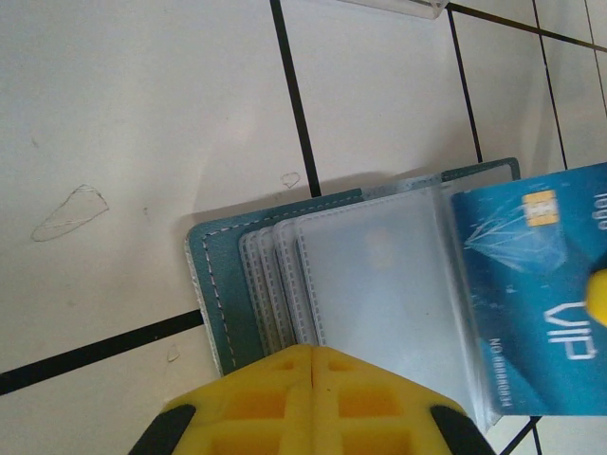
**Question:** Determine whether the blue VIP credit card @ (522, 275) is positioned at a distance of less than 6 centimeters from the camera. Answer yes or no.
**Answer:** No.

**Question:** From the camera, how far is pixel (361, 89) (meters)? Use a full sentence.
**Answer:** Pixel (361, 89) lies at roughly 0.132 meters from the camera.

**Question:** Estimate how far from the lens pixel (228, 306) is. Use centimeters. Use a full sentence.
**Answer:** The range from the camera to pixel (228, 306) is 9.2 centimeters.

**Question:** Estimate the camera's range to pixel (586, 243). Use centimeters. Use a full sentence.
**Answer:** Pixel (586, 243) has a depth from the camera of 11.5 centimeters.

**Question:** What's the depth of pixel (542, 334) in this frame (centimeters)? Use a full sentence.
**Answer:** From the viewpoint of this photo, pixel (542, 334) is 12.5 centimeters away.

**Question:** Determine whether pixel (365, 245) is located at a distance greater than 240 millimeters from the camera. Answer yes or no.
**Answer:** No.

